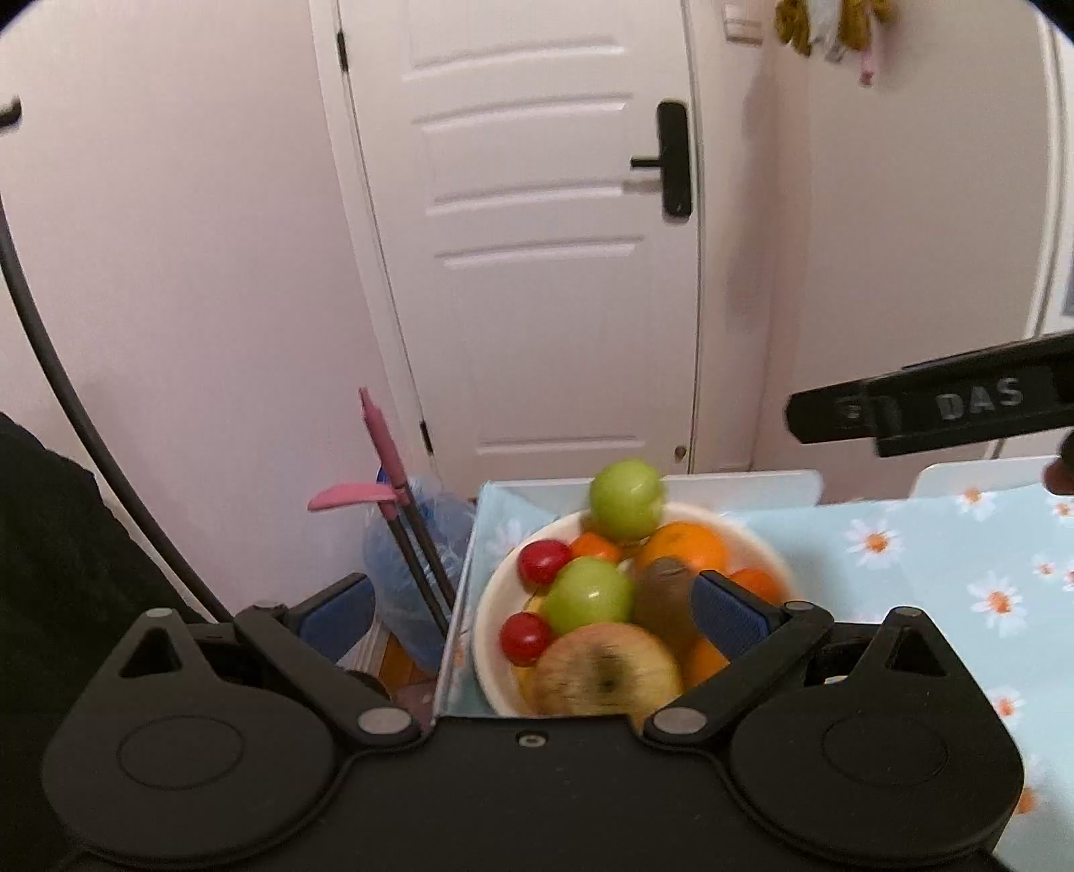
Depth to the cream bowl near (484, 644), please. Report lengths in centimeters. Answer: 28.2 cm
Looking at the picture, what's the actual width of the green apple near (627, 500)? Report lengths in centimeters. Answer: 5.0 cm
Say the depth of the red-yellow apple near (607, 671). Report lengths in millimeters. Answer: 223 mm
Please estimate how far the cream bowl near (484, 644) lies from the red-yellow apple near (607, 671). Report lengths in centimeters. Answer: 8.7 cm
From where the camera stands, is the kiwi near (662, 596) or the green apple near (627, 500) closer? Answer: the kiwi
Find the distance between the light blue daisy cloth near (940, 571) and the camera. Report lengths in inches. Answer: 11.8 in
